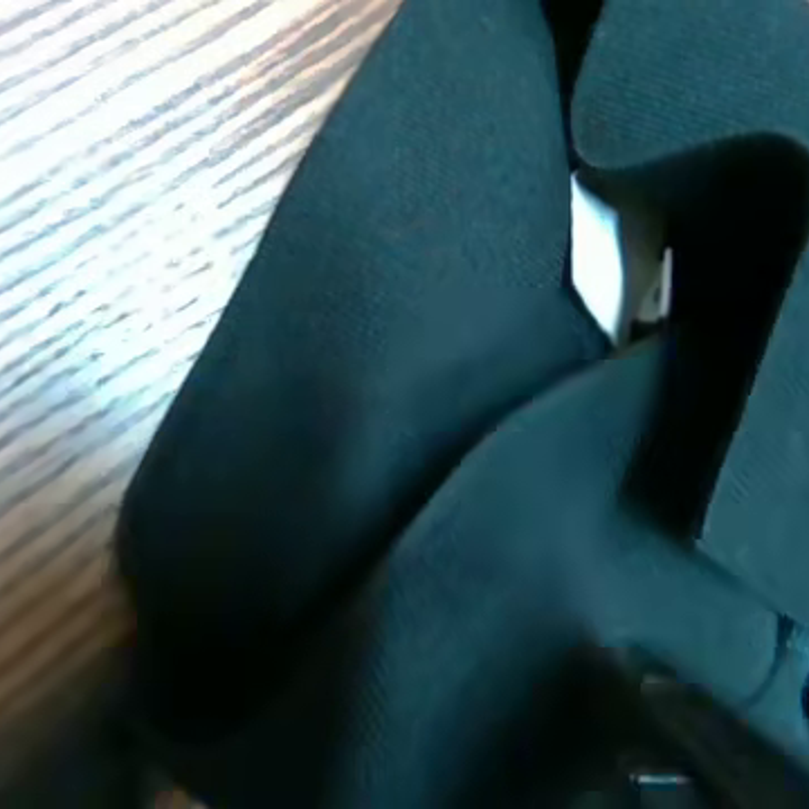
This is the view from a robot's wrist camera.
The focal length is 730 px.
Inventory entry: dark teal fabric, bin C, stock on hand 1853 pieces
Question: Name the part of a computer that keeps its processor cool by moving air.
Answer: The cooling fan.

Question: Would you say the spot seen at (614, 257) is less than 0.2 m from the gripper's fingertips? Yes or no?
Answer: yes

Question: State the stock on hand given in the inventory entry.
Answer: The stock on hand is 1853 pieces.

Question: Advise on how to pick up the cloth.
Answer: Pinch a raised fold gently and lift slowly so the cloth doesn't snag or drag.

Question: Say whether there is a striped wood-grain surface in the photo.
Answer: Yes, there is.

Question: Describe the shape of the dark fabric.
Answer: It is an irregular, crumpled shape with rounded folds.

